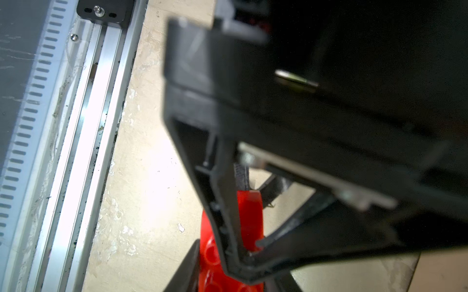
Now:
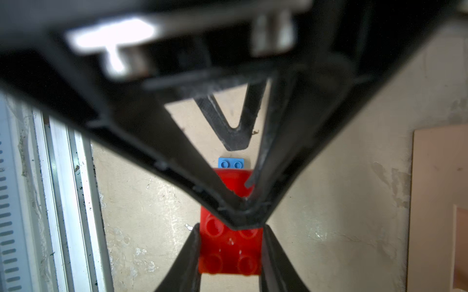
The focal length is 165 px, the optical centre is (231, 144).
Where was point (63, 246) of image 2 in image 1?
[60, 195]
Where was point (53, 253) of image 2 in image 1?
[49, 197]
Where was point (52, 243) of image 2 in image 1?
[52, 188]
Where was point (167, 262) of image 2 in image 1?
[148, 252]
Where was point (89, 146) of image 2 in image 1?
[118, 113]
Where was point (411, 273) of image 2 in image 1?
out of view
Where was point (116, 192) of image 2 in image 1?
[127, 165]
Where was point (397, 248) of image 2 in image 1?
out of view
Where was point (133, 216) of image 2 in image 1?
[133, 195]
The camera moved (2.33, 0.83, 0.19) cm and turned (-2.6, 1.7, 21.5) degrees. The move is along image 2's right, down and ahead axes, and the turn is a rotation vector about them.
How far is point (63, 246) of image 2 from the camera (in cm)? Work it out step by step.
Same point in image 1: (60, 195)
Lens distortion: small, but non-square pixels can throw off triangulation
Depth ~ 21.4 cm
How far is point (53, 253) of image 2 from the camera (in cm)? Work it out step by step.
Same point in image 1: (49, 197)
Lens distortion: small, but non-square pixels can throw off triangulation
Depth ~ 21.2 cm
